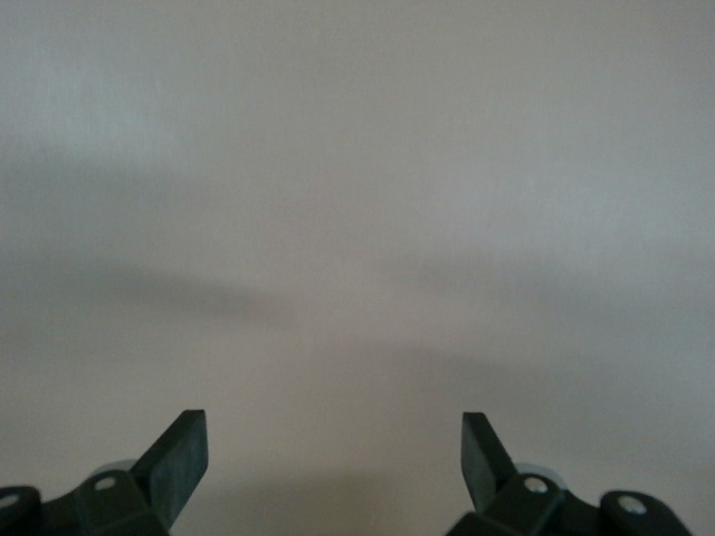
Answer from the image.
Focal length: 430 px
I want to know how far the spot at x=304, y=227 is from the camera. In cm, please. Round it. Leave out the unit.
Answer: 33
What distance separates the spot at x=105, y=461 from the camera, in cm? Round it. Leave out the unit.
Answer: 35
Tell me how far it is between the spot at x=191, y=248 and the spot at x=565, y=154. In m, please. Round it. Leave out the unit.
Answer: 0.30
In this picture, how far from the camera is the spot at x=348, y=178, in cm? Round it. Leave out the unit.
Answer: 33
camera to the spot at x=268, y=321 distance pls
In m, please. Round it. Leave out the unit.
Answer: 0.34
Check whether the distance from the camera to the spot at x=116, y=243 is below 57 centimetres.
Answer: yes
